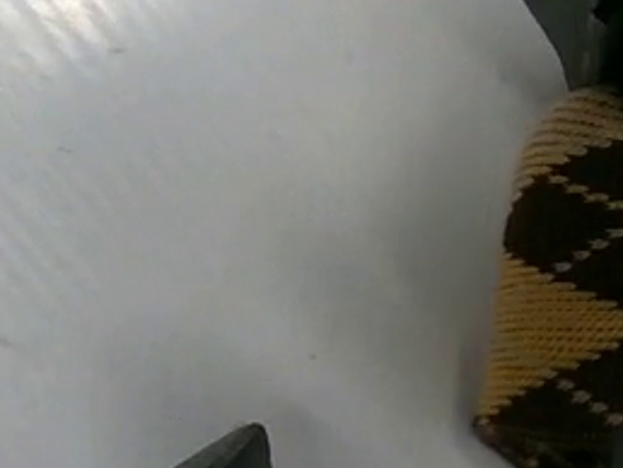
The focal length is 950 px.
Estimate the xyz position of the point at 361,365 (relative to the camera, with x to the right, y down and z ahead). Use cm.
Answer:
(1.0, 2.5, 18.3)

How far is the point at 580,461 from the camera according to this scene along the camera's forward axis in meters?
0.169

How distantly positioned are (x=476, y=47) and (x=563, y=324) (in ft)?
0.207

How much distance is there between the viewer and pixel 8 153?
177mm

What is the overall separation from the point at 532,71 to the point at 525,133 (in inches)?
0.52

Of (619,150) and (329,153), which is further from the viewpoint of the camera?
(329,153)

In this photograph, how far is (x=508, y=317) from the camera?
0.552 ft

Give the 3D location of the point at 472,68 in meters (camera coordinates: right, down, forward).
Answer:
(0.033, -0.033, 0.193)

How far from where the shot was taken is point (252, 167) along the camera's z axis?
184mm

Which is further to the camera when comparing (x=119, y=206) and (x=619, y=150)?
(x=119, y=206)

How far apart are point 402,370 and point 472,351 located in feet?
0.049

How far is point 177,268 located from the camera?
180 millimetres

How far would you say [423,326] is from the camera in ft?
0.610

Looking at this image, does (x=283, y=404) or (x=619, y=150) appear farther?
(x=283, y=404)

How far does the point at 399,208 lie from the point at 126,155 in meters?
0.051

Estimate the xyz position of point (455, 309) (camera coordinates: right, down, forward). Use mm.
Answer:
(29, 15, 187)

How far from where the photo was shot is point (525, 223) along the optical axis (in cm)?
16.6

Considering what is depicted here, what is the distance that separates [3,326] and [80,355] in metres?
0.014

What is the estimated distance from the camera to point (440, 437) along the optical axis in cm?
18.4

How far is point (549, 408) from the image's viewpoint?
0.162 m

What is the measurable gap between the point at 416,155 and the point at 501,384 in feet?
0.162
